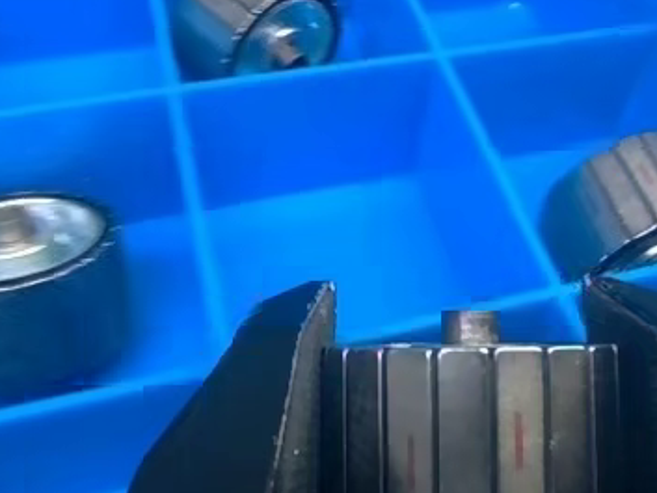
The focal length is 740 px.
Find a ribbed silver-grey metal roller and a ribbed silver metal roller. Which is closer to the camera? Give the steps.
Ribbed silver-grey metal roller: at (475, 451), depth ≈ 7.3 cm
Ribbed silver metal roller: at (644, 203), depth ≈ 13.0 cm
Depths: 7.3 < 13.0
Closer to the camera: ribbed silver-grey metal roller
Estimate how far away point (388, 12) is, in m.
0.163
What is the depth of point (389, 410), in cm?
7.6
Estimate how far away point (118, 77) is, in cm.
17.4
